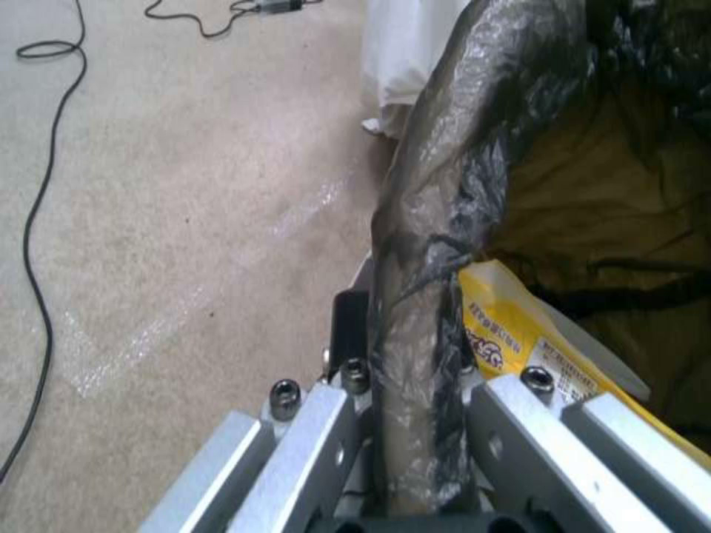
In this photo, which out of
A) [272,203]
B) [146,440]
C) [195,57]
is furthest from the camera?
[195,57]

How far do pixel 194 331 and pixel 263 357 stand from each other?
0.359 ft

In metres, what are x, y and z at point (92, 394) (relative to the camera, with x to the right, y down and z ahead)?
(-0.338, 0.121, 0.470)

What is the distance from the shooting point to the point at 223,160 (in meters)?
0.77

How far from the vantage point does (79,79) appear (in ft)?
2.84

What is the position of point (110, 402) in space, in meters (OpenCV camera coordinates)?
(-0.313, 0.127, 0.468)

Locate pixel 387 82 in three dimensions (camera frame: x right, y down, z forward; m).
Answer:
(0.055, -0.224, 0.574)

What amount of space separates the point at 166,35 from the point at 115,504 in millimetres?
1010

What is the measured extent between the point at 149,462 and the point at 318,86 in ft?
2.61

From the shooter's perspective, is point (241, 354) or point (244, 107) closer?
point (241, 354)

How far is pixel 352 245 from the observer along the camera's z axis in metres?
0.67

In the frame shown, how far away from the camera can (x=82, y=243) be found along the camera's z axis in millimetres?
602

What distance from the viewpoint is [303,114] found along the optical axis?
2.971 ft

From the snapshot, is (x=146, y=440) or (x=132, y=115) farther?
(x=132, y=115)

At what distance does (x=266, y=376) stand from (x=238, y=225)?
25.0 cm

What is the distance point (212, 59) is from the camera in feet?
3.34

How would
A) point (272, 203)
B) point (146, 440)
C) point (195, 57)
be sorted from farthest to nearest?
point (195, 57), point (272, 203), point (146, 440)

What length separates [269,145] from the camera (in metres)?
0.82

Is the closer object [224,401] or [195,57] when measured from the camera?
[224,401]

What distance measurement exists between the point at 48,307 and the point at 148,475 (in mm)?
268

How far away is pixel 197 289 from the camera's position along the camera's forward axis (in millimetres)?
582

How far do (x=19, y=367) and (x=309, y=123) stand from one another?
642 mm

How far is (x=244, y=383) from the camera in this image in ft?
1.66
